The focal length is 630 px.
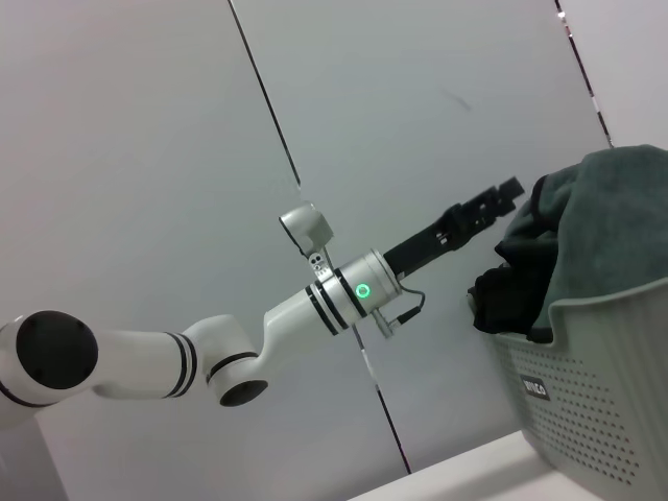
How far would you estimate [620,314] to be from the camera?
436mm

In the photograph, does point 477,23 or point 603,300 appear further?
point 477,23

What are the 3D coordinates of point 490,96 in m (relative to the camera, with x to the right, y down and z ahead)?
(0.190, -0.199, 0.811)

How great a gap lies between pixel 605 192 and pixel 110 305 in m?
0.557

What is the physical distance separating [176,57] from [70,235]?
0.823 ft

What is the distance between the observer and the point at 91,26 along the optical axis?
0.776 metres

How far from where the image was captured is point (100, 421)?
747 millimetres

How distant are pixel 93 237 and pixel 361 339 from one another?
347mm

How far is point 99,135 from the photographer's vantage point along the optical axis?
0.768 meters

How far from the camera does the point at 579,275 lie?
0.521 m

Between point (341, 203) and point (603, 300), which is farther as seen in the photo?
point (341, 203)

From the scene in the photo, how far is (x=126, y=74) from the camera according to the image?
2.545ft

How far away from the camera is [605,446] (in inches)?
20.01

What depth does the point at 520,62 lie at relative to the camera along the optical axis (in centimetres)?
81.7

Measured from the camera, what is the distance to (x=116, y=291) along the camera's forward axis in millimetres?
759

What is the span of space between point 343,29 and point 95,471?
0.611 meters

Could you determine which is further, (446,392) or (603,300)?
(446,392)

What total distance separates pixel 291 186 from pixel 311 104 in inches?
4.16

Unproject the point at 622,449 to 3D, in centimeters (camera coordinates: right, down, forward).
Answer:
(21.4, 14.9, 48.5)

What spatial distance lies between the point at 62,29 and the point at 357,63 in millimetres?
361

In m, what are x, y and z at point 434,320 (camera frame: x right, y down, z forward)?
(0.118, 0.086, 0.795)
